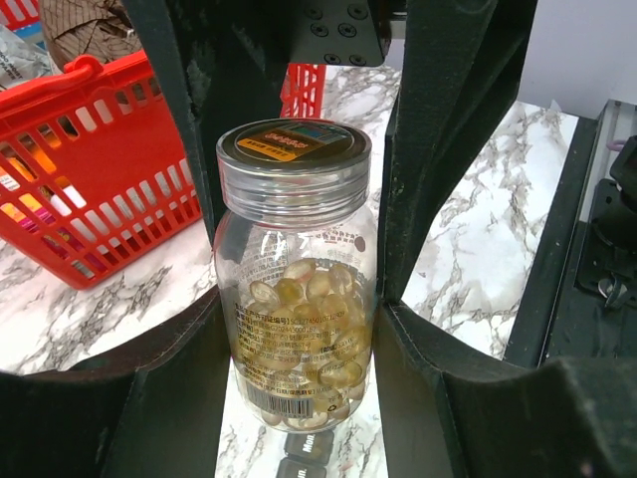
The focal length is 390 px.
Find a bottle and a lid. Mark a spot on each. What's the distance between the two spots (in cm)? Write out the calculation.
Bottle: at (295, 238), depth ≈ 9.5 cm
Lid: at (293, 173), depth ≈ 8.5 cm
Difference in the image plane ≈ 1.4 cm
Depth difference = 9.5 - 8.5 = 1.0 cm
Distance = sqrt(difference in the image plane^2 + depth difference^2) = sqrt(1.4^2 + 1.0^2) = 1.7 cm
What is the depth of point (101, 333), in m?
0.42
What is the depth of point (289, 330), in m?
0.11
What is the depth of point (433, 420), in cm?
6.3
